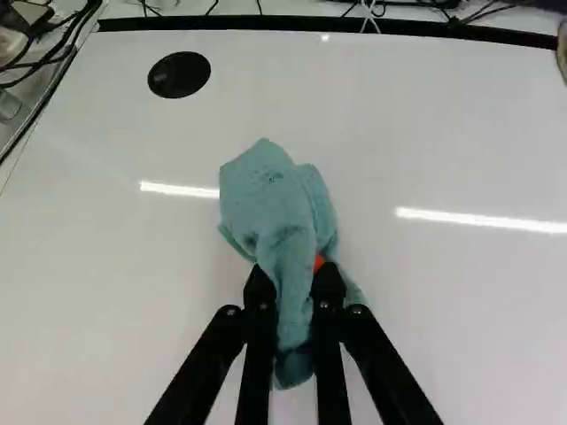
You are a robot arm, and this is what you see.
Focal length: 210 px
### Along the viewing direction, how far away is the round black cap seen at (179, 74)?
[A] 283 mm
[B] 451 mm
[A] 283 mm

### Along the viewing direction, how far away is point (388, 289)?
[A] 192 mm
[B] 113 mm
[A] 192 mm

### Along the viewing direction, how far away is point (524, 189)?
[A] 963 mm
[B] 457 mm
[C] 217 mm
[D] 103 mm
[C] 217 mm

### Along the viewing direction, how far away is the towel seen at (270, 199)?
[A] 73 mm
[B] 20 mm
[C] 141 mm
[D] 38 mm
[C] 141 mm

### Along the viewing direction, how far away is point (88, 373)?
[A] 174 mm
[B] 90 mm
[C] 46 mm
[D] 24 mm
[A] 174 mm

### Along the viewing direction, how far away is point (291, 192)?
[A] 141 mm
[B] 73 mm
[A] 141 mm

